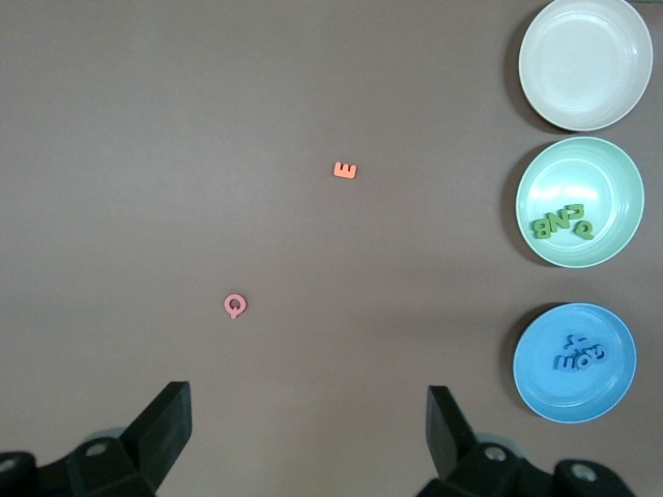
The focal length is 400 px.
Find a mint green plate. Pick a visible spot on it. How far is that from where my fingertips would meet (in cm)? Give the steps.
Where the fingertips would meet: at (309, 404), depth ≈ 16.4 cm
Mint green plate: at (585, 171), depth ≈ 61.8 cm
Ahead = object depth - fingertip depth = 61.8 - 16.4 = 45.4 cm
Right of the fingertips ≈ 40.0 cm
Down from the fingertips ≈ -18.9 cm
Total distance = √(ahead² + right² + down²) = √(45.4² + 40.0² + (-18.9)²) = 63.4 cm
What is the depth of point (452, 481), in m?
0.088
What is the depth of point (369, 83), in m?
0.603
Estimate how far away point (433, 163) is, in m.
0.618
